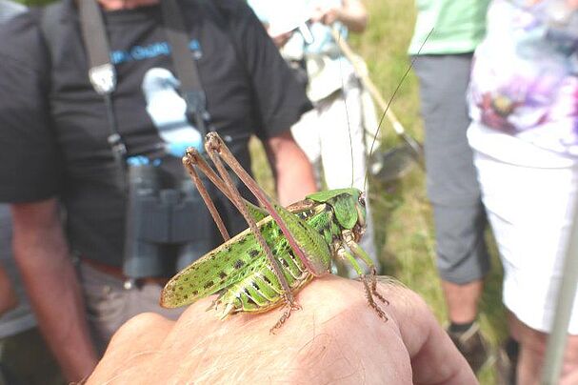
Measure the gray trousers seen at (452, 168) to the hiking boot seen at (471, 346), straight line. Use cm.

59.8 centimeters

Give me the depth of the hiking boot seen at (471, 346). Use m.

2.840 meters

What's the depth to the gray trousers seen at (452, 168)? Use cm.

269.1 centimeters

